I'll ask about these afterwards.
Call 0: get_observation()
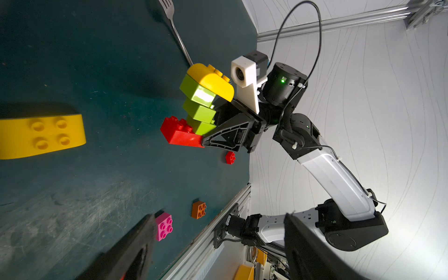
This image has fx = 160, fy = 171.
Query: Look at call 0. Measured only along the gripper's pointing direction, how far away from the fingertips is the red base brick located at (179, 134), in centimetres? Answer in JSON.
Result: {"estimate_cm": 12.4}
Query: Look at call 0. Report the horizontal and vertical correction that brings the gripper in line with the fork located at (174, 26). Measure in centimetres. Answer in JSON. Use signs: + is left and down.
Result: {"left_cm": 8.7, "down_cm": -12.4}
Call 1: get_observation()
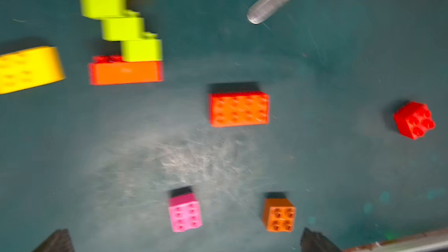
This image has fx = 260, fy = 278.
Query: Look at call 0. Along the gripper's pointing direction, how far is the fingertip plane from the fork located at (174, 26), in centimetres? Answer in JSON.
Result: {"estimate_cm": 28.2}
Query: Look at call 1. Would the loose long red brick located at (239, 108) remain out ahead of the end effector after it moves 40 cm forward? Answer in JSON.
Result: {"estimate": false}
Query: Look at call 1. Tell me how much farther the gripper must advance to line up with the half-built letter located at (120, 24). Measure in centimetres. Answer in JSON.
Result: {"estimate_cm": 18.3}
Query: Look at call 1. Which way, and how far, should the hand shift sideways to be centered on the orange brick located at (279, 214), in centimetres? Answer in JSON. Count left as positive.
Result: {"left_cm": -11.4}
